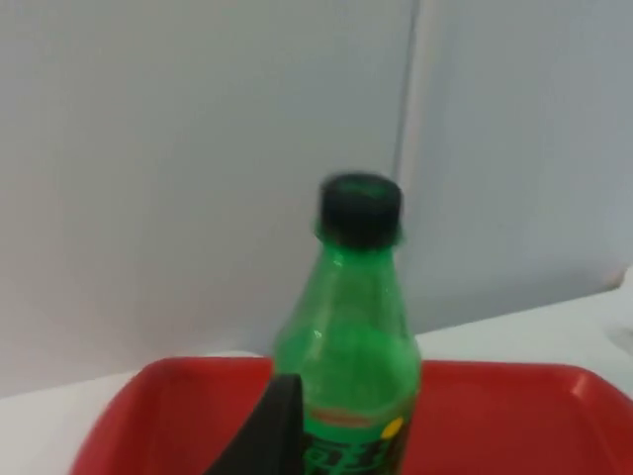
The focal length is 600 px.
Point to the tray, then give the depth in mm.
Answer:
(495,416), 442 mm

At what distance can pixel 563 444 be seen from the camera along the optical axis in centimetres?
42.7

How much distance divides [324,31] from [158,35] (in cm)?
9.9

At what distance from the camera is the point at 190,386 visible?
43.7 centimetres

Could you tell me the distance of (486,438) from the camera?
0.43 meters

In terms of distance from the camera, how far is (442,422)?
0.43 meters

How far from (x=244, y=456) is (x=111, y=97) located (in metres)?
0.30

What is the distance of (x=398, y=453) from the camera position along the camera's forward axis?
26.0cm

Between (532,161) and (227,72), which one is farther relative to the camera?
(532,161)

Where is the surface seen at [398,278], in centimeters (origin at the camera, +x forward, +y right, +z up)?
(51.1, 6.6, -2.5)

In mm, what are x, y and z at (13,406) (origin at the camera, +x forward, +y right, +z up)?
(427, -214, -110)

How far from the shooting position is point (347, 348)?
0.761ft

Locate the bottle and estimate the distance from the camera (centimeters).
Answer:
[353,336], 23.1 centimeters

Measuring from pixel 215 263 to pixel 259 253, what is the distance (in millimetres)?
33

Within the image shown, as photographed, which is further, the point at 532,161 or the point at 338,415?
the point at 532,161

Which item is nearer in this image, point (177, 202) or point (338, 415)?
point (338, 415)

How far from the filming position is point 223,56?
35.7 centimetres

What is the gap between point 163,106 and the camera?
0.36 meters

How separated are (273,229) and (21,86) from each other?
183 millimetres
